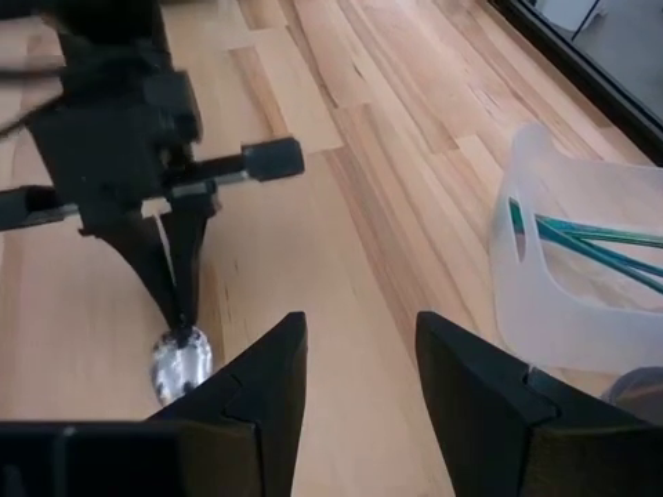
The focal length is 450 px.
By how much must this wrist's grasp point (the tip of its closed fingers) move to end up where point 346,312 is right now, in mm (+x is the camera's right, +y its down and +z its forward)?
(1, 23, 188)

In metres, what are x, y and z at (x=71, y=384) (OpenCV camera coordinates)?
(-0.156, 0.081, 0.263)

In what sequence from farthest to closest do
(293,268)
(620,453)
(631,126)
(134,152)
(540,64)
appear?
(540,64) → (631,126) → (293,268) → (134,152) → (620,453)

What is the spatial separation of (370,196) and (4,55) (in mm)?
410

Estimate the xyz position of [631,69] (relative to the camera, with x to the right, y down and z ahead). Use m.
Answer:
(1.267, -0.755, 1.895)

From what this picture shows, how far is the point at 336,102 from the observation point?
42.4 centimetres

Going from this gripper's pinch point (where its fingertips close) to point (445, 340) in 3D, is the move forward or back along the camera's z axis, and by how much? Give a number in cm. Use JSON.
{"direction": "back", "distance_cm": 2.0}

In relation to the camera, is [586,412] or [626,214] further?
[626,214]

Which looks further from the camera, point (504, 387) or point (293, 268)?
point (293, 268)

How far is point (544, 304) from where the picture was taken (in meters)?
0.239

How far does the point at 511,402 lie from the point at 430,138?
14.20 inches

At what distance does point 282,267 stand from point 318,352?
69 millimetres

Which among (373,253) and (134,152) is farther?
(373,253)

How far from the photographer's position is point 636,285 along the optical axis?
312 mm

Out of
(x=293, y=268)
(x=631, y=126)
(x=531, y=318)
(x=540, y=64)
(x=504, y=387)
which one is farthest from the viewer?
(x=540, y=64)

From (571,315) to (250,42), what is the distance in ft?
1.362

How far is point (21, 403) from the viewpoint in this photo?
0.255m

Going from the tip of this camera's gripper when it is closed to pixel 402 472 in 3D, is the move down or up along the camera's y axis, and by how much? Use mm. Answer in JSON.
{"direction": "down", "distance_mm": 103}

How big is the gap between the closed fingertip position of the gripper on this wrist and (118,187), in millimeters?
168

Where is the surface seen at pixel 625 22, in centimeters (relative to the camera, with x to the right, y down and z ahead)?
(138.2, -106.4, 211.5)

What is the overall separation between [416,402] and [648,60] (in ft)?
7.584

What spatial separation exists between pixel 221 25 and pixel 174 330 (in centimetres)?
37.6

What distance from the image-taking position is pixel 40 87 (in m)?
0.424

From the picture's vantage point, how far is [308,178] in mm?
366

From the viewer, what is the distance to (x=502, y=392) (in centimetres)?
6.8

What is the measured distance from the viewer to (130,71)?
225 millimetres

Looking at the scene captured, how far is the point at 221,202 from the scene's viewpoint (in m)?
0.349
